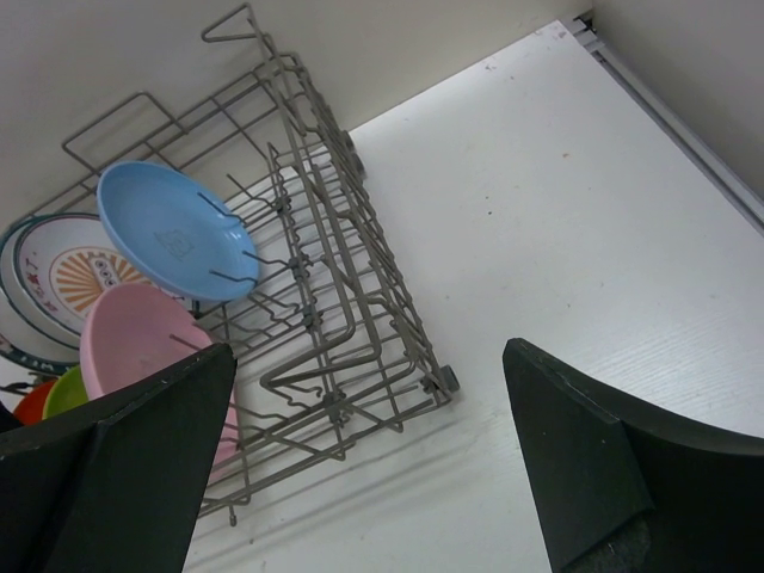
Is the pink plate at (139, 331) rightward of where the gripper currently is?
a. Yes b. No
b. No
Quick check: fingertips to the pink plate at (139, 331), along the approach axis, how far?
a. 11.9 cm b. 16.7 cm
b. 16.7 cm
